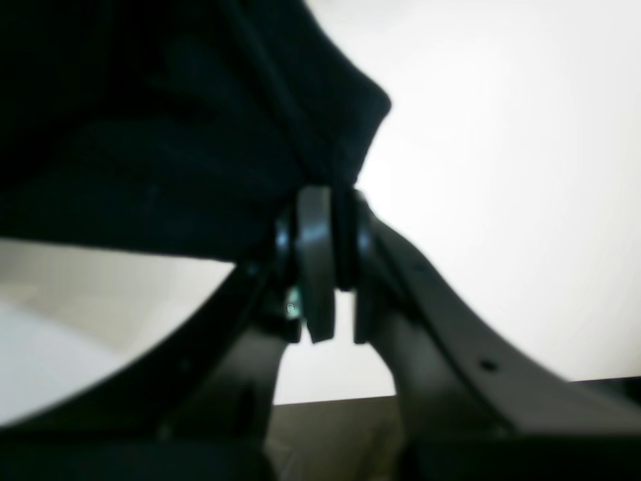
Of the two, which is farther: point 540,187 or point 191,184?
point 540,187

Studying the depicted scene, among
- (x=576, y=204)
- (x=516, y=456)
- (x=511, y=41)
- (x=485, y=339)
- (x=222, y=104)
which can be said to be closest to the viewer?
(x=516, y=456)

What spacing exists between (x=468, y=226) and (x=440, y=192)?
0.169 feet

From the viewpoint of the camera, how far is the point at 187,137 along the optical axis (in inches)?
6.53

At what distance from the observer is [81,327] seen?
0.643 ft

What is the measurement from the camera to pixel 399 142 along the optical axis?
0.765 feet

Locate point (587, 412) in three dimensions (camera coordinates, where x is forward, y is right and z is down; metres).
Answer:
(0.047, 0.036, 0.023)

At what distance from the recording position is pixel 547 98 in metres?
0.27

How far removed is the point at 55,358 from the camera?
195 mm

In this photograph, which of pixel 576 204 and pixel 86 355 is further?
pixel 576 204

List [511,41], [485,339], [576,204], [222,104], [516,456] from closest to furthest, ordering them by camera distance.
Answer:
[516,456]
[485,339]
[222,104]
[511,41]
[576,204]

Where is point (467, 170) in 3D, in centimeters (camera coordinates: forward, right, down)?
(26.9, 11.0, -5.2)

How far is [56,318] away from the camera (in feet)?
0.62

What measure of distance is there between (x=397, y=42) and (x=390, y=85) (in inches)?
0.87

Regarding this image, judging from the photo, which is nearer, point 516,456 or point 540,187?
point 516,456

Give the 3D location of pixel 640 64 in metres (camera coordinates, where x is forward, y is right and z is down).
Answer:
(0.298, 0.275, -0.151)

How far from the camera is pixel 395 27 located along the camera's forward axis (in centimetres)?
19.6

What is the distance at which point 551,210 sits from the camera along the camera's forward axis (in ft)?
1.09

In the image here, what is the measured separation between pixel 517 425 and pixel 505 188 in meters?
0.29

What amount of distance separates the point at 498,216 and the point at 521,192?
28 mm

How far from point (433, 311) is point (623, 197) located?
0.43 m

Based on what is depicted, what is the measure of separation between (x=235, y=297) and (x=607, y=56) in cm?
34.9

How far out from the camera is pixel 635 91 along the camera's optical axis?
31.0cm
